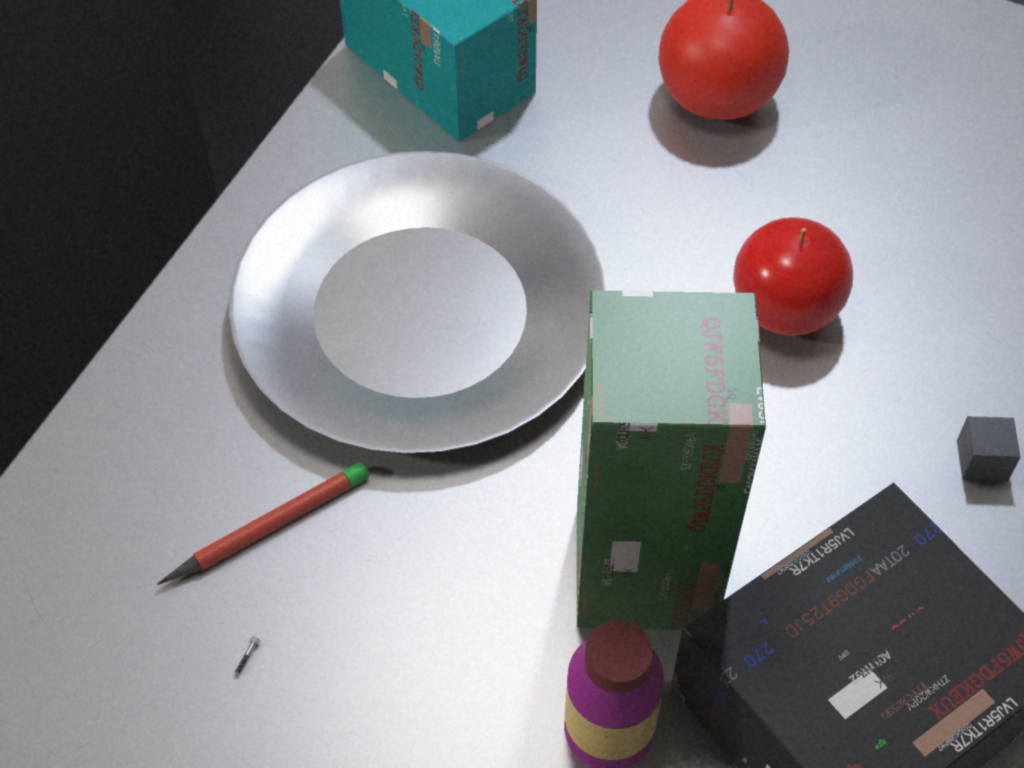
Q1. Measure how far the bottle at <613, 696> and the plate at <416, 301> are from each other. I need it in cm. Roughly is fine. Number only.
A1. 30

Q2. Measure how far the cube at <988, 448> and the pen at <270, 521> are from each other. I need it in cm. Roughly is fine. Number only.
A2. 38

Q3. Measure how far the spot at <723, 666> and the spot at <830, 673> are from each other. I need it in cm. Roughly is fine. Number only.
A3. 5

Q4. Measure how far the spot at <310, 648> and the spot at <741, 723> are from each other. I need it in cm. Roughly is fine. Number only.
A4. 22

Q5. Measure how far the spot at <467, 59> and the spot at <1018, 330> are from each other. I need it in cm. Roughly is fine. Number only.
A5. 36

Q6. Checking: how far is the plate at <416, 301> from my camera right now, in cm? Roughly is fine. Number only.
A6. 92

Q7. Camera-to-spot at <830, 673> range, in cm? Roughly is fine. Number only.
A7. 72

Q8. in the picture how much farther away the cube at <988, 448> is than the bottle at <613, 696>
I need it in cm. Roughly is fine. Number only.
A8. 13

